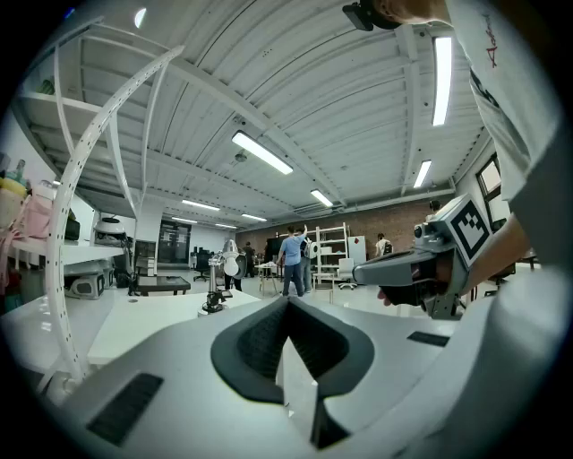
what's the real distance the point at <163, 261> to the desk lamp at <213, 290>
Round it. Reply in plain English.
About 5.8 m apart.
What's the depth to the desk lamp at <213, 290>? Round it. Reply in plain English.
Roughly 0.5 m from the viewpoint.
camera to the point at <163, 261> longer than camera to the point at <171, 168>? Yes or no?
yes
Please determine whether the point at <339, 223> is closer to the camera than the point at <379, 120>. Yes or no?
no
